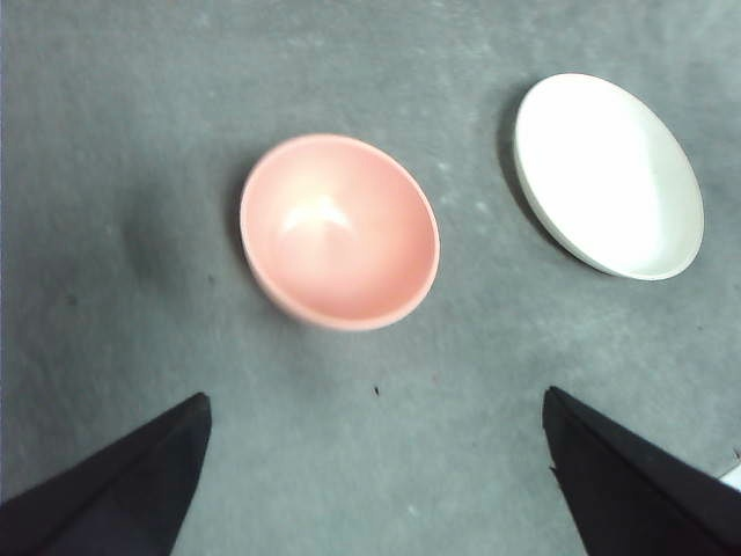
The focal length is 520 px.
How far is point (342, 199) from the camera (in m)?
0.350
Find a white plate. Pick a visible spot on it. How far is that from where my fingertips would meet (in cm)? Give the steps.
Where the fingertips would meet: at (383, 405), depth ≈ 12.3 cm
White plate: at (608, 180), depth ≈ 48.8 cm
Forward = object depth − fingertip depth = 48.8 − 12.3 = 36.5 cm
Right of the fingertips ≈ 21.1 cm
Down from the fingertips ≈ -12.1 cm
Total distance = √(forward² + right² + down²) = √(36.5² + 21.1² + (-12.1)²) = 43.9 cm
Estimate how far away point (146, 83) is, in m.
0.350
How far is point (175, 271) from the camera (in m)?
0.316
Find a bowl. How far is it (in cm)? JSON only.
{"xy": [338, 225], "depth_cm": 35.5}
